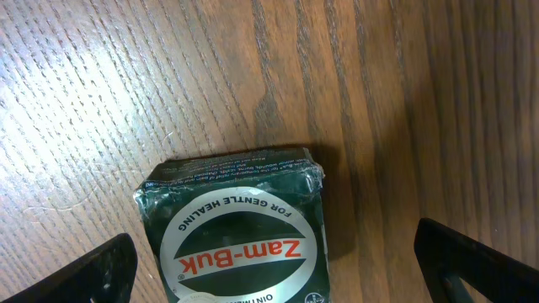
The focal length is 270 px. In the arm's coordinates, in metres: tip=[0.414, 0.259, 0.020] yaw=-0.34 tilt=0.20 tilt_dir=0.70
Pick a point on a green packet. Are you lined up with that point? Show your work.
Green packet: pixel (231, 206)
Going straight down, the gripper lands at: (265, 243)
Gap right in the picture ≈ -0.012 m
Gap up in the picture ≈ 0.015 m
Picture right, in the arm's axes = (cos(yaw), sin(yaw)) = (cos(-0.34), sin(-0.34)) = (0.943, -0.333)
Picture up, in the arm's axes = (-sin(yaw), cos(yaw)) = (0.333, 0.943)
Move = gap right × picture right + gap up × picture up = -0.012 × (0.943, -0.333) + 0.015 × (0.333, 0.943) = (-0.006, 0.018) m
Goal = tip + move = (0.414, 0.259) + (-0.006, 0.018) = (0.408, 0.277) m
Length of the move = √((-0.006)² + 0.018²) = 0.019 m
Lined up (within 0.02 m)? 0.019 < 0.02, so yes
